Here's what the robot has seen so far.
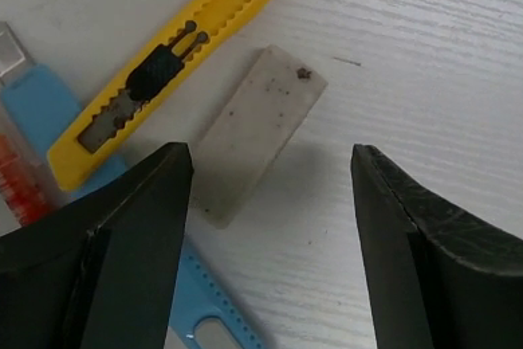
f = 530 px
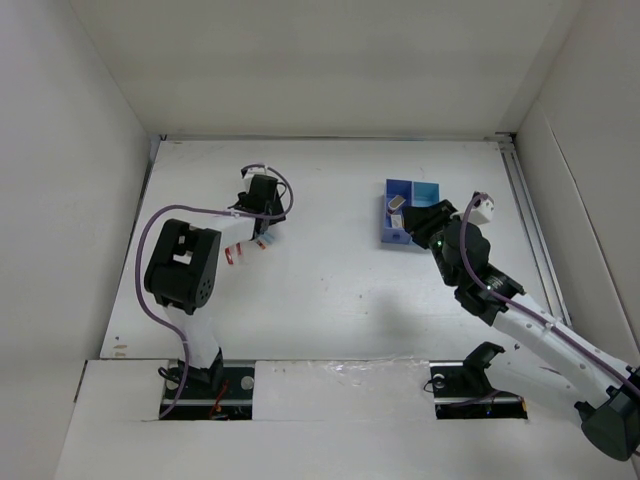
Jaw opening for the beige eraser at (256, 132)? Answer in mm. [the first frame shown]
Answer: 23 mm.
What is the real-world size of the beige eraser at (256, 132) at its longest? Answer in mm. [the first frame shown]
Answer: 56 mm.
